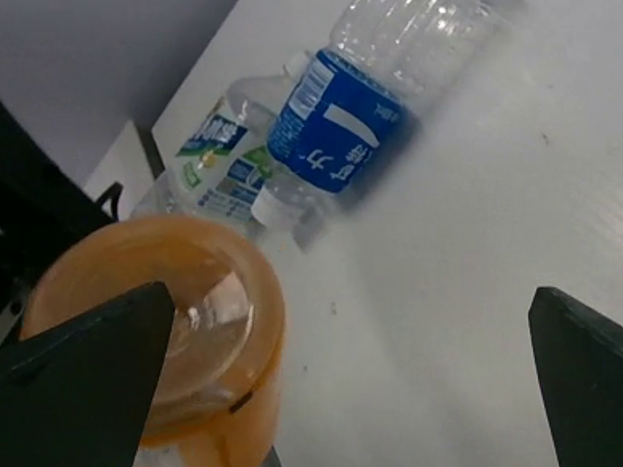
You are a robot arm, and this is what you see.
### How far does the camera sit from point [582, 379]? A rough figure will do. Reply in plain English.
Point [582, 379] lies at roughly 11 cm from the camera.

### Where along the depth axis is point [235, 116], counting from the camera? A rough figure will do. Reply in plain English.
From the lens, point [235, 116] is about 43 cm away.

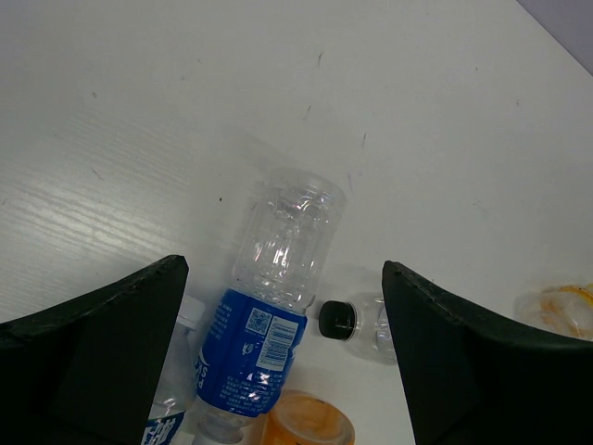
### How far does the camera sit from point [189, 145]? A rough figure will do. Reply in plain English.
Point [189, 145] lies at roughly 28 cm from the camera.

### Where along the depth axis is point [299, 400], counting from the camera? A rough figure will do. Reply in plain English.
From the lens, point [299, 400] is about 27 cm away.

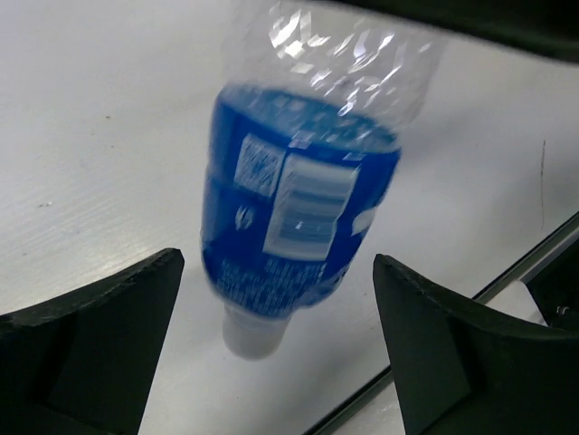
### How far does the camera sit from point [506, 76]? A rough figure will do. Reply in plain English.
Point [506, 76] lies at roughly 38 cm from the camera.

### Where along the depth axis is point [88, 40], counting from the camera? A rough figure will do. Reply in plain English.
From the lens, point [88, 40] is about 26 cm away.

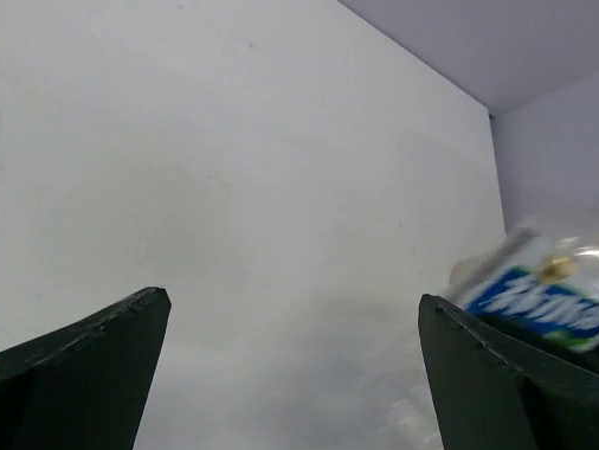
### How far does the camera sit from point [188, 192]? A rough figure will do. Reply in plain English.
Point [188, 192] lies at roughly 40 cm from the camera.

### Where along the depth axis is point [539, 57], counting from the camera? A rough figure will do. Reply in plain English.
From the lens, point [539, 57] is about 73 cm away.

